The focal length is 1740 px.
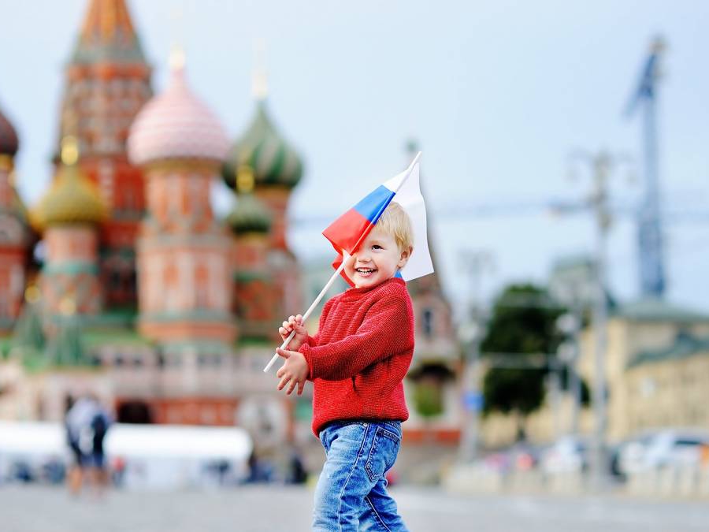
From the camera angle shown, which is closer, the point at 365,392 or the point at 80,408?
the point at 365,392

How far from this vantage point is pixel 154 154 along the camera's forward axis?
76753 millimetres

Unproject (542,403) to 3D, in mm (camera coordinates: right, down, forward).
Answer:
(8474, 6183, 78204)

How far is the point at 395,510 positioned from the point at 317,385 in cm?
50

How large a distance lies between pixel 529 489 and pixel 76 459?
67.4 ft

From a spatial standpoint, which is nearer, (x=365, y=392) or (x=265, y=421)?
(x=365, y=392)

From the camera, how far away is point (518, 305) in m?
78.7

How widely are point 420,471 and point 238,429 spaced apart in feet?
24.9

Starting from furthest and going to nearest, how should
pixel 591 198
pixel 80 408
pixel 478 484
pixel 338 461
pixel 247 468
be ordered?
pixel 247 468 > pixel 478 484 > pixel 591 198 > pixel 80 408 > pixel 338 461

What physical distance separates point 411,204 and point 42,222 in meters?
75.6

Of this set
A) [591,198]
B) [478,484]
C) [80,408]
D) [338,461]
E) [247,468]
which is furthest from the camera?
[247,468]

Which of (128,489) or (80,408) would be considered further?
(128,489)

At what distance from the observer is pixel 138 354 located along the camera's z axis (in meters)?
76.3

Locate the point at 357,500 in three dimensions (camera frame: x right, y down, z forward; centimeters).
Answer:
(1, 76, 561)

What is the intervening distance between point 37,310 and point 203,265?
821 centimetres

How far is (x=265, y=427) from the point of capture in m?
77.7

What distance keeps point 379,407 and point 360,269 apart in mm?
482

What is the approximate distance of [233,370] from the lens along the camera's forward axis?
77393 millimetres

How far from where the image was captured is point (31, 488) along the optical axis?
3622 cm

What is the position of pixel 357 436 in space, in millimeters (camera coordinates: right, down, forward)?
(9, 550, 5610)

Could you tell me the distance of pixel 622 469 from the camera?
46.7 meters

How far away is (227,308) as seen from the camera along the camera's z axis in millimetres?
77272

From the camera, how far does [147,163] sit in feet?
254
